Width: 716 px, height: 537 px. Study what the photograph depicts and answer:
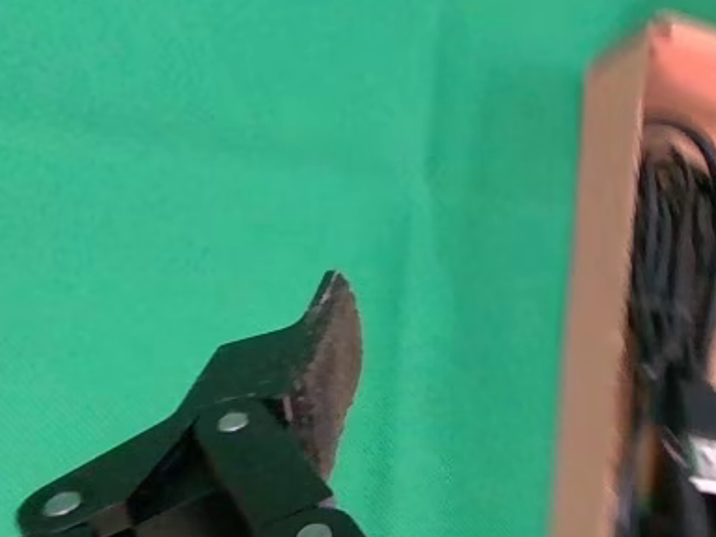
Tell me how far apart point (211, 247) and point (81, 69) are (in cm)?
6.7

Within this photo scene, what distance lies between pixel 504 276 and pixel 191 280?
106 mm

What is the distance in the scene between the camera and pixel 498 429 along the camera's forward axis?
28.4 cm

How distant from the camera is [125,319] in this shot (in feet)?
0.865

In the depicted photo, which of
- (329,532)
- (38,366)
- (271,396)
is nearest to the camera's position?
(329,532)

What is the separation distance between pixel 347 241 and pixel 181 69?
0.250 feet

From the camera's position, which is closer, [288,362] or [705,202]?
[288,362]

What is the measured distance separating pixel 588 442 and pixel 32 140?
0.197 metres

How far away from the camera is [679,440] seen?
0.927 ft

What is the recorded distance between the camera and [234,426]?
11.0cm

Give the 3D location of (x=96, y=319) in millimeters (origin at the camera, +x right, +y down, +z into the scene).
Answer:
(-75, 15, 262)

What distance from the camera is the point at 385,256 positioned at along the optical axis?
0.285 metres

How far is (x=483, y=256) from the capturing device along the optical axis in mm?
293

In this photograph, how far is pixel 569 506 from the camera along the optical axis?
272 mm

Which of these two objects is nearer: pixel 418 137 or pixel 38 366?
pixel 38 366

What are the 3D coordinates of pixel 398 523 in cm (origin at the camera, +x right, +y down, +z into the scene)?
(1.4, 8.3, 27.1)

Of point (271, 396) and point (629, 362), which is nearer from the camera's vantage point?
point (271, 396)

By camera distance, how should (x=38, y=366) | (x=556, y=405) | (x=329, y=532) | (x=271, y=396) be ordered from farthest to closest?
(x=556, y=405) > (x=38, y=366) > (x=271, y=396) > (x=329, y=532)

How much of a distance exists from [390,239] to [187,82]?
0.083 m

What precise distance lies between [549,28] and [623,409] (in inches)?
5.97

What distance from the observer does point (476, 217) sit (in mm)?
295

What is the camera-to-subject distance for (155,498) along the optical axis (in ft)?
0.347

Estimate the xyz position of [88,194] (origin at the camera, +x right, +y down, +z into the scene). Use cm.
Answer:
(-7.9, -2.2, 26.7)
